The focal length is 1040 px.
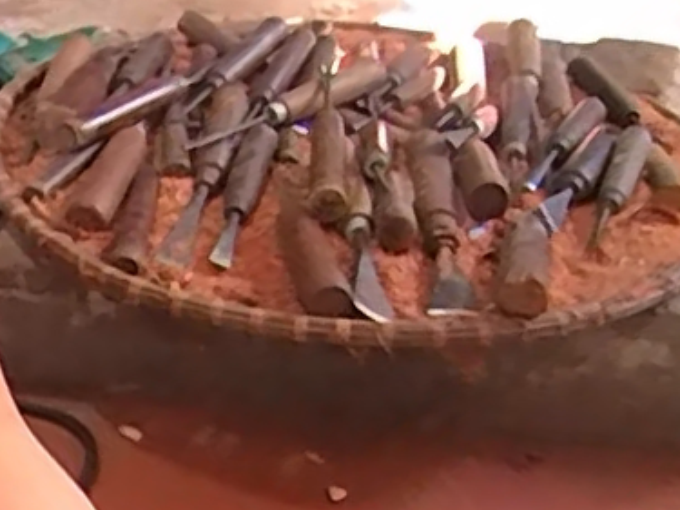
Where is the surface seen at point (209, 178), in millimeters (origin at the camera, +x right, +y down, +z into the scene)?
(-84, -49, 662)

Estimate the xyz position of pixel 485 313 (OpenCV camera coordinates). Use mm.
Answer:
(76, 31, 554)

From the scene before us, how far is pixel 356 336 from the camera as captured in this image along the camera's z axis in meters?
0.534

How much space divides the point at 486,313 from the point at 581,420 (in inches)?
5.58

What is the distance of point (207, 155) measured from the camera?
67.9 cm

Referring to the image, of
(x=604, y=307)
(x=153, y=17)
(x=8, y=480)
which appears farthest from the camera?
(x=153, y=17)

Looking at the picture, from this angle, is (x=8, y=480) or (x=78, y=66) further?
(x=78, y=66)

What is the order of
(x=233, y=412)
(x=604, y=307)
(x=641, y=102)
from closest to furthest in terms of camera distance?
(x=604, y=307) → (x=233, y=412) → (x=641, y=102)

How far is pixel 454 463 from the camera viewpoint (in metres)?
0.617

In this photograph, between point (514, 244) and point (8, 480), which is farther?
point (514, 244)

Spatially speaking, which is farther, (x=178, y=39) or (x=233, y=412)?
(x=178, y=39)

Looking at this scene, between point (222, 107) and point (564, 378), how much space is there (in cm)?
29.2

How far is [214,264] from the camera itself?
1.959 feet

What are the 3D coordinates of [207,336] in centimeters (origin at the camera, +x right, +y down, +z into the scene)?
(-8.2, 5.0, 63.4)

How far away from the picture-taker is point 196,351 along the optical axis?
638 millimetres

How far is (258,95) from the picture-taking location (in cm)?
74.0

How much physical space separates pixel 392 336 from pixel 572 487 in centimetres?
15.7

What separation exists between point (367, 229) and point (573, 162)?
0.569 ft

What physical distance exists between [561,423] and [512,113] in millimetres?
263

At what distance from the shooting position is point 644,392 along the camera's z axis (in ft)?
2.092

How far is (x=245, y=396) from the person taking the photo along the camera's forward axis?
2.071ft

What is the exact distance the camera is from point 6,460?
257 mm

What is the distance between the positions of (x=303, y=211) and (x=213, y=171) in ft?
0.317
